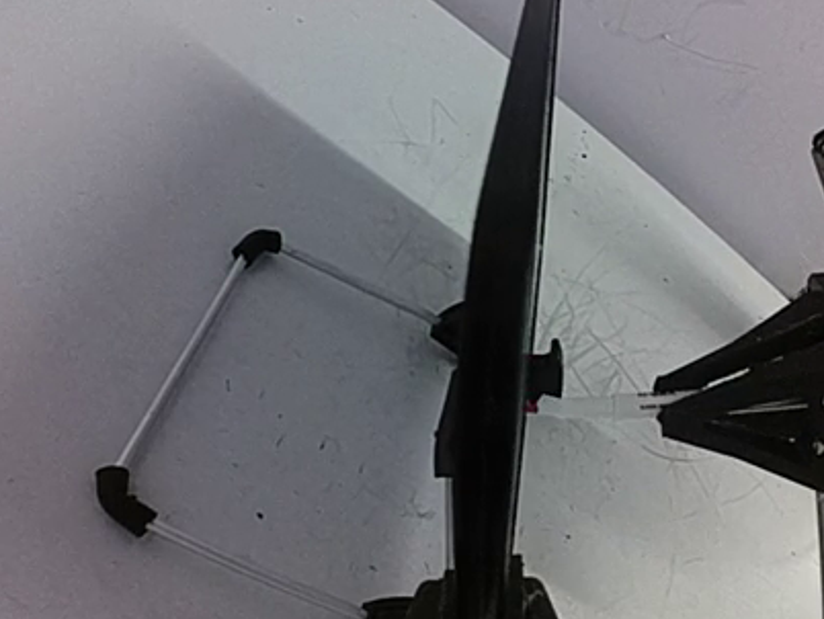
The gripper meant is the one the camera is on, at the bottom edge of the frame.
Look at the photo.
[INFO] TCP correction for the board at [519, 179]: Right: 0.3cm; up: 6.3cm
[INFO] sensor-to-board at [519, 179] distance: 6.9cm
